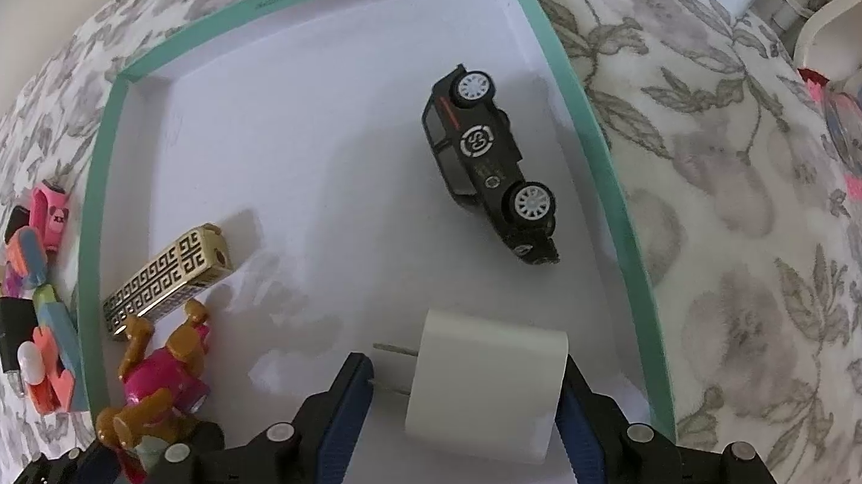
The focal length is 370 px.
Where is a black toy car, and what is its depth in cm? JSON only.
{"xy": [486, 158], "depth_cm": 10.9}
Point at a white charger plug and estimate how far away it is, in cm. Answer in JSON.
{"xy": [486, 381], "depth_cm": 10.0}
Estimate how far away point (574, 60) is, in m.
0.15
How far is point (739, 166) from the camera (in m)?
0.14
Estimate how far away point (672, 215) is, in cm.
13.9
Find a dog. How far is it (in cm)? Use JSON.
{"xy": [166, 369], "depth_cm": 10.1}
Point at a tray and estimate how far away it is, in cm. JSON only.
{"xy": [571, 79], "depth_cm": 11.8}
